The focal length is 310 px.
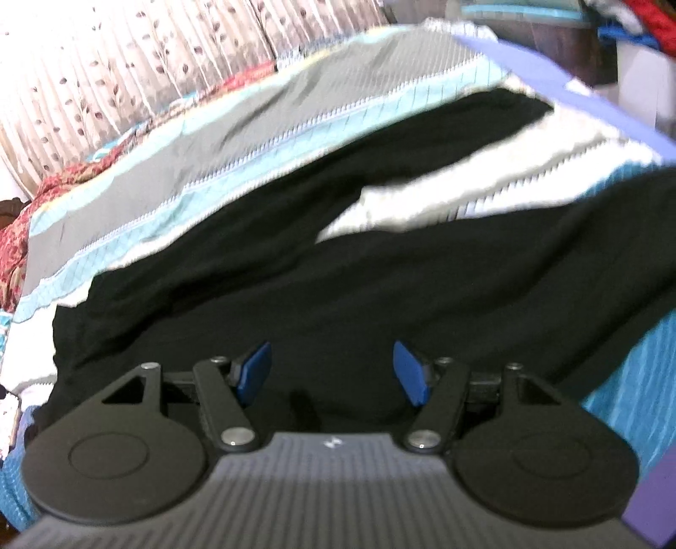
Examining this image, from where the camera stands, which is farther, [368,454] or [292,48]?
[292,48]

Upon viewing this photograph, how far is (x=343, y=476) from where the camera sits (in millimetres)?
49

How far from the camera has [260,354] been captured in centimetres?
11.8

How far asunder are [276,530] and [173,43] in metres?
1.449

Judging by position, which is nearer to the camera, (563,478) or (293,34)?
(563,478)

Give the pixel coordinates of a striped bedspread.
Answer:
[211, 168]

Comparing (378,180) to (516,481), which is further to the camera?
(378,180)

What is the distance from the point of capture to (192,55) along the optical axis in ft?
2.959

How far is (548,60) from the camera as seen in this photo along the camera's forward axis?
411 millimetres

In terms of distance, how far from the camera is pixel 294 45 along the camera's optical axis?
97.7cm

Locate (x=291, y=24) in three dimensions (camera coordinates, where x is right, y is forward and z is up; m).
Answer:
(-0.193, 0.906, 1.033)

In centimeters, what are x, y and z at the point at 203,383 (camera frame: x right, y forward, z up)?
(-3.9, 8.1, -2.7)

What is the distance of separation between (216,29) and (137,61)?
0.358 m

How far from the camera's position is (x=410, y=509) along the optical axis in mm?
41

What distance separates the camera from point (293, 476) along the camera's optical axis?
4.9 cm

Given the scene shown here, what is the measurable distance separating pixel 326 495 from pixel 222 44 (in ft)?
4.572

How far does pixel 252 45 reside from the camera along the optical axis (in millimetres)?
938
